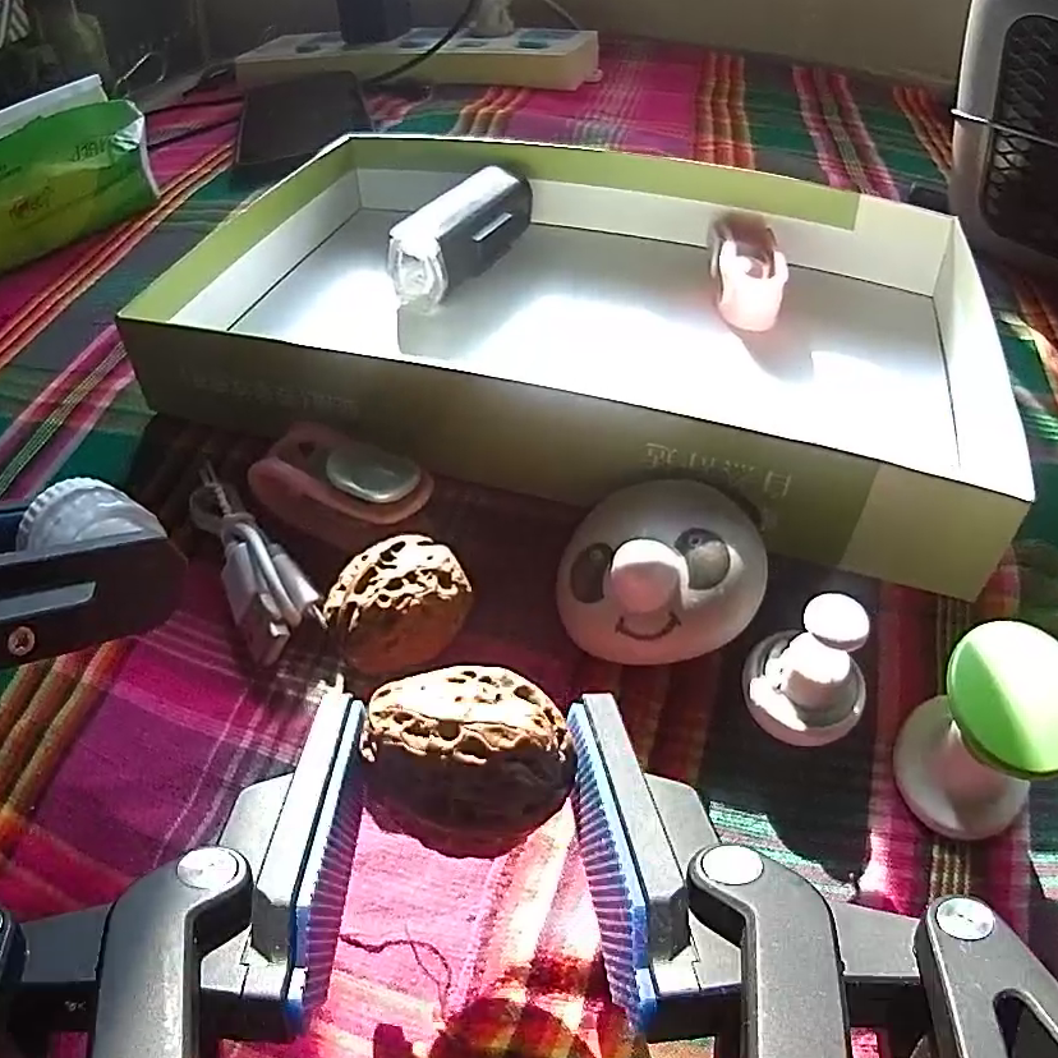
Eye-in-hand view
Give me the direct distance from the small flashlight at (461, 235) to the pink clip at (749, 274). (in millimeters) 96 mm
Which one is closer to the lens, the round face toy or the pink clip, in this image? the round face toy
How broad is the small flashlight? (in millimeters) 31 mm
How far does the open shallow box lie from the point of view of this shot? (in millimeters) 152 mm
